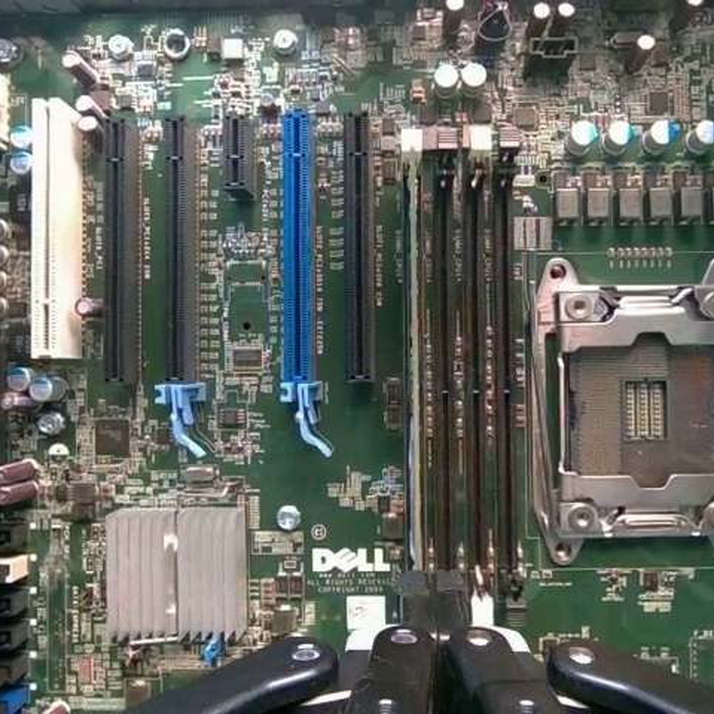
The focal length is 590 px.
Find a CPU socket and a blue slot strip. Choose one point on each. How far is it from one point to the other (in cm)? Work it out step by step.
CPU socket: at (643, 430), depth ≈ 19.9 cm
Blue slot strip: at (302, 390), depth ≈ 19.0 cm
Difference in the image plane ≈ 11.5 cm
Depth difference = 19.9 − 19.0 = 0.9 cm
Total distance = √(difference in the image plane² + depth difference²) = √(11.5² + 0.9²) = 11.5 cm
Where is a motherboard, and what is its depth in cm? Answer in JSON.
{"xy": [362, 296], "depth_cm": 19.5}
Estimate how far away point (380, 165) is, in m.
0.205
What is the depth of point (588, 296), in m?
0.198
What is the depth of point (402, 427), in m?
0.203
